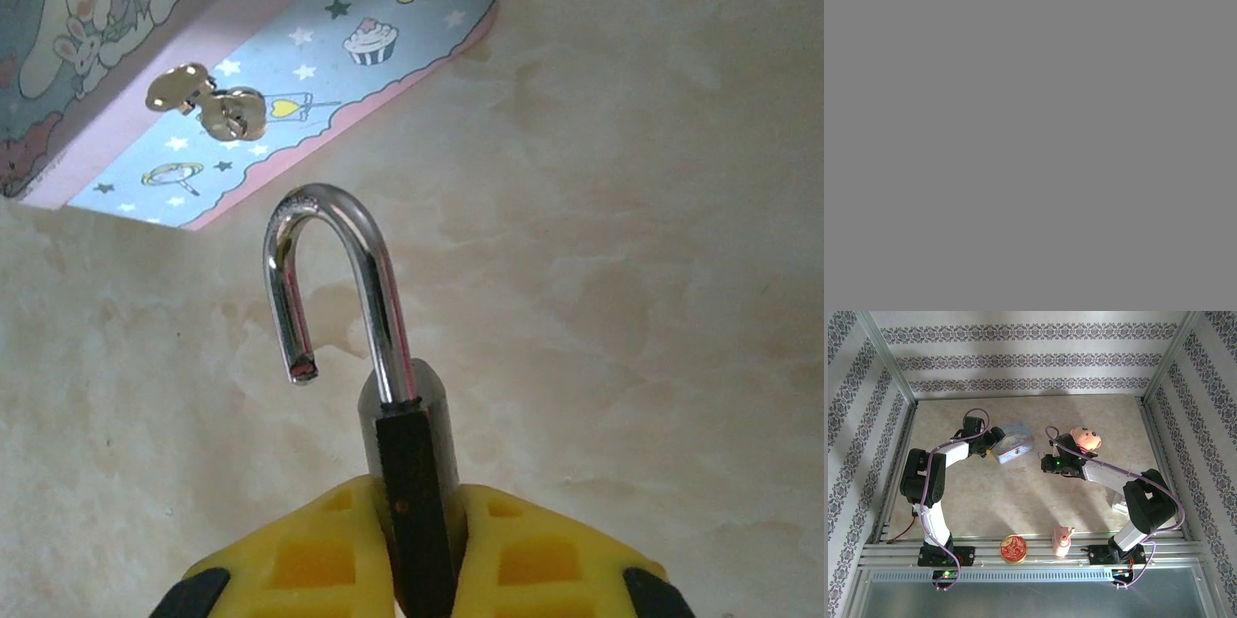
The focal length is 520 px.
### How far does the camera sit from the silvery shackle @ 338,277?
7.8 inches

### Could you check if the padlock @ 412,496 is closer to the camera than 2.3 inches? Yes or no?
No

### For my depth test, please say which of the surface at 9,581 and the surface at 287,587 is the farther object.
The surface at 9,581

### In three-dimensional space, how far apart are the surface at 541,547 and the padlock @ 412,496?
0.7 inches

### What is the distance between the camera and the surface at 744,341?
5.1 inches

